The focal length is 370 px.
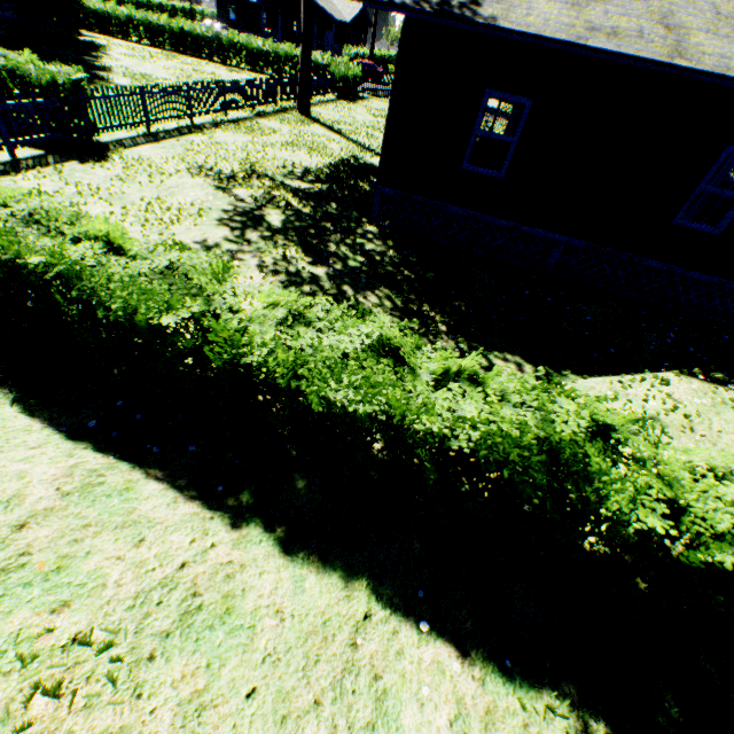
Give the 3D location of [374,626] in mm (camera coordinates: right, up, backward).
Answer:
(68, -2358, -3332)

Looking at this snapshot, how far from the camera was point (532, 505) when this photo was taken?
3.26m

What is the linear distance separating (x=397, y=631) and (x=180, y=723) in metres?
1.82

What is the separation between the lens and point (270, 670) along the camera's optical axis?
109 inches

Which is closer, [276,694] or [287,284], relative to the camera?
[276,694]

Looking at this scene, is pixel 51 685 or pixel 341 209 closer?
pixel 51 685

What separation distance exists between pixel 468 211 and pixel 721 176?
9.59 meters

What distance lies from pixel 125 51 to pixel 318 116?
18817mm

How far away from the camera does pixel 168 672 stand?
8.02ft

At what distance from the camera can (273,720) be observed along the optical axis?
2.47m

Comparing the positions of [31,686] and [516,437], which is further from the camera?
[516,437]

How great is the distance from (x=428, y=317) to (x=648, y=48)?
585cm

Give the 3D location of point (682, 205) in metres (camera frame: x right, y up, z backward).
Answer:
(7.11, 3.63, -8.26)

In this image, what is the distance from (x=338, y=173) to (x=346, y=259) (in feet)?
21.6

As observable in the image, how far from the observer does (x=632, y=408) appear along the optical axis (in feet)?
19.1

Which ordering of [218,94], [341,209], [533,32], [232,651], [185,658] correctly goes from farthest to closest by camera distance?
[218,94]
[341,209]
[533,32]
[232,651]
[185,658]

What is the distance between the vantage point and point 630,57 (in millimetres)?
6219

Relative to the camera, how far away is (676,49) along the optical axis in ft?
20.9

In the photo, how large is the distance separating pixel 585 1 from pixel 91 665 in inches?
470

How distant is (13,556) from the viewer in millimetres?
2656

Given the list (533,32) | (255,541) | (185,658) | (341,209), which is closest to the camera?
(185,658)

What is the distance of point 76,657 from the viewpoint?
2.27 m

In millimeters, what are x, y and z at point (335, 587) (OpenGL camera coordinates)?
(-302, -2115, -3516)
